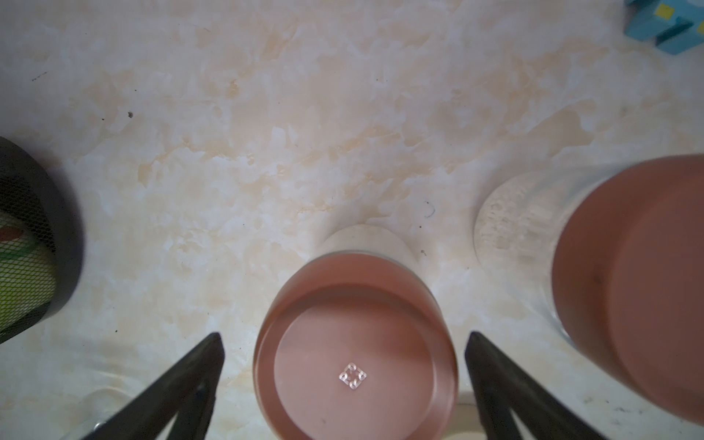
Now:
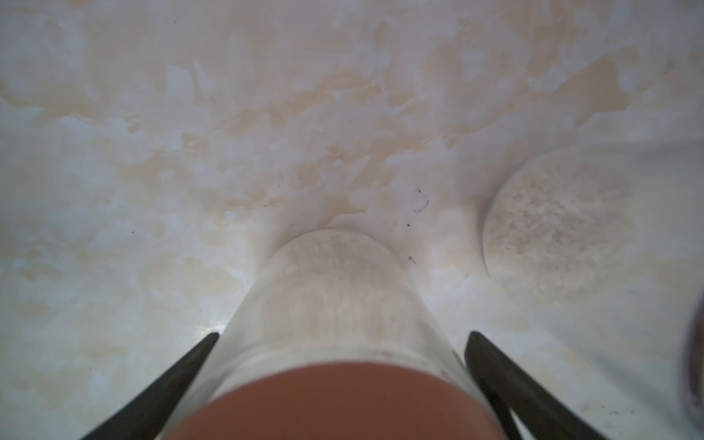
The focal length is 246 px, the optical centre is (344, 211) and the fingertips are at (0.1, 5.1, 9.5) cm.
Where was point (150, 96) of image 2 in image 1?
[261, 144]
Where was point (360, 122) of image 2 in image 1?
[386, 156]
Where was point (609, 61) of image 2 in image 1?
[571, 111]
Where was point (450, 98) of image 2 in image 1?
[448, 140]
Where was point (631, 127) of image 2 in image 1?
[596, 156]
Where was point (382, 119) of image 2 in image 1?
[401, 154]
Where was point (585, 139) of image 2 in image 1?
[557, 165]
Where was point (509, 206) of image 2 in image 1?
[489, 213]
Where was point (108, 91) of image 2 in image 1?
[239, 141]
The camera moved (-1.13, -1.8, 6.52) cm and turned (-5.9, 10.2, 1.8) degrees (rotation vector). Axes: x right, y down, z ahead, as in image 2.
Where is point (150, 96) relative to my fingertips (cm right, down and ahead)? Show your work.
In image 1: (261, 144)
Lens distortion: small
Without the rotation = (261, 144) rotated by (5.9, -10.2, -1.8) degrees = (201, 113)
Shift in x = 201 - 150 = 51 px
Pixels from centre = 201 - 344 = -143 px
Depth = (focal length · move right - pixels from centre · move ahead) / shift = (246 · (-1.13) - (-143) · 6.52) / 51 = (-277.98 - (-932.36)) / 51 = 654.38 / 51 = 12.8 cm
Right of the camera ≈ -10.1 cm
Down from the camera ≈ -5.5 cm
Offset = (right, down, depth) - fingertips = (-10.1, -5.5, 12.8) - (0.1, 5.1, 9.5) = (-10.2, -10.6, 3.3) cm
Is that point where the fingertips would close? no
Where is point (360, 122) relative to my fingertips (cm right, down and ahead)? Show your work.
In image 1: (386, 156)
Lens distortion: small
Without the rotation = (386, 156) rotated by (5.9, -10.2, -1.8) degrees = (340, 129)
Shift in x = 340 - 360 = -20 px
Pixels from centre = 340 - 344 = -4 px
Depth = (focal length · move right - pixels from centre · move ahead) / shift = (246 · (-1.13) - (-4) · 6.52) / (-20) = (-277.98 - (-26.08)) / (-20) = -251.9 / (-20) = 12.6 cm
Right of the camera ≈ 0.9 cm
Down from the camera ≈ -4.2 cm
Offset = (right, down, depth) - fingertips = (0.9, -4.2, 12.6) - (0.1, 5.1, 9.5) = (0.8, -9.3, 3.1) cm
Is that point where the fingertips would close? no
